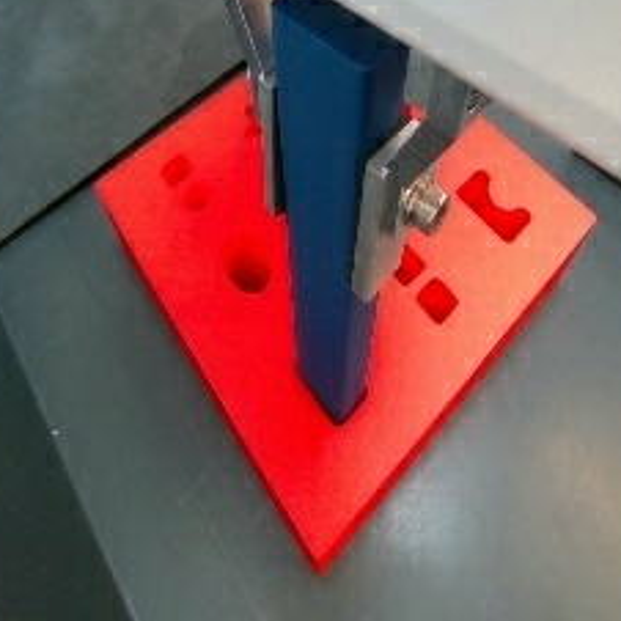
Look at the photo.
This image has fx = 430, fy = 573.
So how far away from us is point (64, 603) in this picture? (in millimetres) 193 mm
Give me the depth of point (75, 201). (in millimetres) 341 mm
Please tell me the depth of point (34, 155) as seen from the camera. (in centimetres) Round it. 32 cm
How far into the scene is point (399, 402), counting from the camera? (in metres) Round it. 0.22 m
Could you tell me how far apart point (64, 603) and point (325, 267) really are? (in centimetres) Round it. 17 cm
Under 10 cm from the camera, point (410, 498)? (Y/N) N
